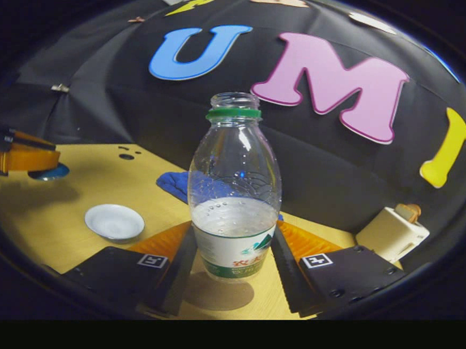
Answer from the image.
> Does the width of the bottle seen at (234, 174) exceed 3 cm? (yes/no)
Yes
